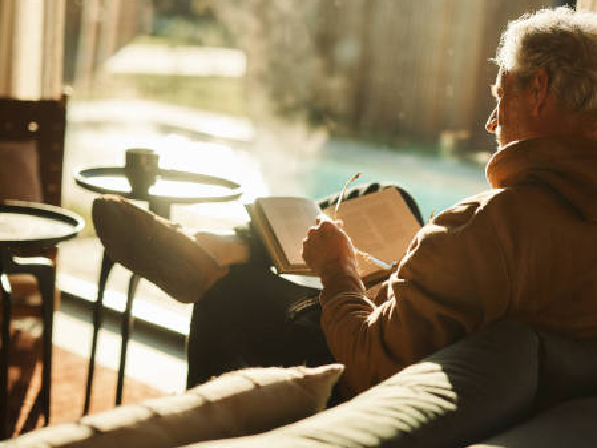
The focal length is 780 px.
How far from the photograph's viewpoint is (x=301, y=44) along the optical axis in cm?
712

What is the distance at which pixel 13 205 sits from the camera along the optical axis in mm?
2152

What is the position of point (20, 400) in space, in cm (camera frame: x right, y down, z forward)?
(-83, 53, 234)

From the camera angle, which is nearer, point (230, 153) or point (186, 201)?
point (186, 201)

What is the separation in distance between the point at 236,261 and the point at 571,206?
870mm

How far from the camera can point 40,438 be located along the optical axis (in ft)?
2.17

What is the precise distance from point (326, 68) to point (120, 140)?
8.64ft

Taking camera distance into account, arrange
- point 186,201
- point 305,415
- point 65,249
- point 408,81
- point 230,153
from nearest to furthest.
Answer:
point 305,415
point 186,201
point 65,249
point 408,81
point 230,153

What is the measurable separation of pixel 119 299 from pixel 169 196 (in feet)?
4.52

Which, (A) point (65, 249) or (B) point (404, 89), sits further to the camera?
(B) point (404, 89)

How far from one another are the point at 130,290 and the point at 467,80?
4.82 metres

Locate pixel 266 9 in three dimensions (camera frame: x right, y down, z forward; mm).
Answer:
(-255, -1721, 6300)

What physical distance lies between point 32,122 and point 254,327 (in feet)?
4.97

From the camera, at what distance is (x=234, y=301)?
1.77 meters

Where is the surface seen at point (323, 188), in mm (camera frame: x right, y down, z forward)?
(271, -384, 8324)

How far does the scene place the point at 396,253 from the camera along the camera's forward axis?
178cm

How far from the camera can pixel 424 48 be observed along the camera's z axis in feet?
21.1

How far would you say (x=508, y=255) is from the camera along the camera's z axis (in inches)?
43.1

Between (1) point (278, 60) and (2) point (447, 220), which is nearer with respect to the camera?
(2) point (447, 220)

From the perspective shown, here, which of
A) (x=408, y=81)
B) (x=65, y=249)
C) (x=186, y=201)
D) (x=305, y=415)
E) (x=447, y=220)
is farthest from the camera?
(x=408, y=81)

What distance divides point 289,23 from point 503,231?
5629mm

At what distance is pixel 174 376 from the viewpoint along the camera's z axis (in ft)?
8.67

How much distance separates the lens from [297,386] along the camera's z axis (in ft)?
2.73
